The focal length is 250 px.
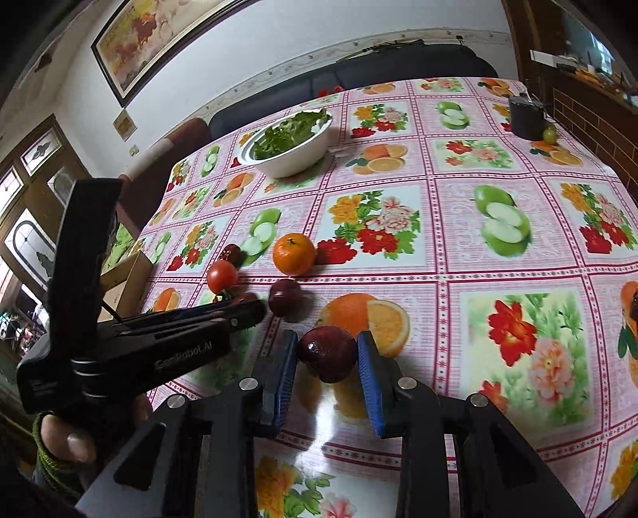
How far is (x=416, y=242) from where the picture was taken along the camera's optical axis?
18.5 centimetres

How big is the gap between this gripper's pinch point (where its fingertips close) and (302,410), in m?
0.052

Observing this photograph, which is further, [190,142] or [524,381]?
[190,142]

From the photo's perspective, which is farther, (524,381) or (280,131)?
(280,131)

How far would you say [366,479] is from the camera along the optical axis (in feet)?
0.317

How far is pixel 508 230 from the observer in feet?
0.510

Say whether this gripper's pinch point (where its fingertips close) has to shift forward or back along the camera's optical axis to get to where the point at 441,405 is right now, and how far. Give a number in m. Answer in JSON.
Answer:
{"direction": "back", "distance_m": 0.063}

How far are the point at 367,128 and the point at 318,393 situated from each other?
0.365m

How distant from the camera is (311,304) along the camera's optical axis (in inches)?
7.32

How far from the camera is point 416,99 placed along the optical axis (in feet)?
1.050

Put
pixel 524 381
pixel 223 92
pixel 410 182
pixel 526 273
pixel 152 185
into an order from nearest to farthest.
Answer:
1. pixel 524 381
2. pixel 526 273
3. pixel 410 182
4. pixel 152 185
5. pixel 223 92

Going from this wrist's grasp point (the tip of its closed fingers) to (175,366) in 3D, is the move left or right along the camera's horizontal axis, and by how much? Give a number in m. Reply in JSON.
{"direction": "left", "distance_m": 0.066}

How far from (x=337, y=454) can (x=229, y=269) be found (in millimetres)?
174

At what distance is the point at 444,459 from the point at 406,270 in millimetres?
142

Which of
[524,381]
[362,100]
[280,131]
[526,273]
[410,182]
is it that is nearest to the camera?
[524,381]

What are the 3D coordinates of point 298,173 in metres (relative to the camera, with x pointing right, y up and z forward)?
(-0.038, 0.141, 0.321)

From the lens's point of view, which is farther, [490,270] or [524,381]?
[490,270]

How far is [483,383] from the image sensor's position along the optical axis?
10.7cm

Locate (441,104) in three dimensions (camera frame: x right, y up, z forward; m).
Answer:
(0.191, 0.281, 0.301)

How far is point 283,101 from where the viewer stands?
115.6cm

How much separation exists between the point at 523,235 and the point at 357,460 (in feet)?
0.648

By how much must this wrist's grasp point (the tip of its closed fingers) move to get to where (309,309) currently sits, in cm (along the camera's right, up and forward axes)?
(-1.3, 1.0, 5.3)

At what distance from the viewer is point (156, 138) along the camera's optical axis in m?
1.626

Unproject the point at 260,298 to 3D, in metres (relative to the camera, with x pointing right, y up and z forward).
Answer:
(-0.056, -0.021, 0.208)

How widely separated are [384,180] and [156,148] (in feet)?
5.323

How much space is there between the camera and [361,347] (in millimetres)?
108

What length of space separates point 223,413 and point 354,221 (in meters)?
0.195
